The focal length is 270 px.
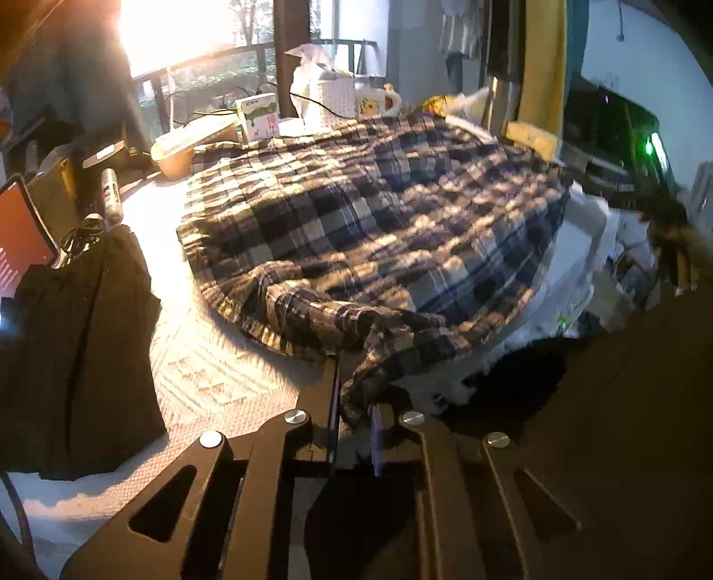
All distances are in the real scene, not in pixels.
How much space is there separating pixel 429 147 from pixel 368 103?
26.7cm

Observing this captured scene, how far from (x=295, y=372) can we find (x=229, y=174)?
0.33 m

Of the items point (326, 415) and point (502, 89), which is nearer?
point (326, 415)

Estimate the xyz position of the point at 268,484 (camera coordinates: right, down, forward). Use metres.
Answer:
(-0.020, 0.044, 0.051)

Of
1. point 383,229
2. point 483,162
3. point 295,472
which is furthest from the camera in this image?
point 483,162

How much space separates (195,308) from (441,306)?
177 millimetres

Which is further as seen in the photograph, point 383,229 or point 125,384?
point 383,229

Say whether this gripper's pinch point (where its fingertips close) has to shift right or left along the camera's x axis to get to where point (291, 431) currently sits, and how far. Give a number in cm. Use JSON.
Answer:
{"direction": "left", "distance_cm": 1.8}

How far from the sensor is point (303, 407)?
8.7 centimetres

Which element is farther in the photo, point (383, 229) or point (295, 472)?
point (383, 229)

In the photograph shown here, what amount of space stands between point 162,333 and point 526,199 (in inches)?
13.91

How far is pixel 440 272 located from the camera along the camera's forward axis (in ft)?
0.60

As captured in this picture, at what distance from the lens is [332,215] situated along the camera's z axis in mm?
224

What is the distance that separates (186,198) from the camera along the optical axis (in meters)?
0.30

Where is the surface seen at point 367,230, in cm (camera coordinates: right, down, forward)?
(1.2, -5.5, 23.0)

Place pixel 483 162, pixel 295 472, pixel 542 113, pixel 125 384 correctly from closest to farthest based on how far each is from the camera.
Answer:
pixel 295 472, pixel 125 384, pixel 483 162, pixel 542 113

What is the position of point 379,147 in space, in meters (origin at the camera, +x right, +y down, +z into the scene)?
(0.037, -0.207, 0.344)

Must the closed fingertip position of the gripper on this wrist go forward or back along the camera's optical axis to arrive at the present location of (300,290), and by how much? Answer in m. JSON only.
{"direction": "forward", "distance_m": 0.022}

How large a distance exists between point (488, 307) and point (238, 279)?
0.18 m

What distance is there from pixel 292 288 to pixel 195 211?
21.5 centimetres

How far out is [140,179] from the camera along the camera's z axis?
1.323 ft

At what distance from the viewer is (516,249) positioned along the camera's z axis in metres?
0.21

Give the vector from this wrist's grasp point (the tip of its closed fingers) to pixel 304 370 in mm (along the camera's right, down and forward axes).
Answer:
(-28, 9, 20)

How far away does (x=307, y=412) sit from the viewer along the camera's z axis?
0.262 feet

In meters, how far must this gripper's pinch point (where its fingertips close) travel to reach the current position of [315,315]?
0.03

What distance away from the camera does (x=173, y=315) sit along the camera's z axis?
6.87 inches

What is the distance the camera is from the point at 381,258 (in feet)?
0.67
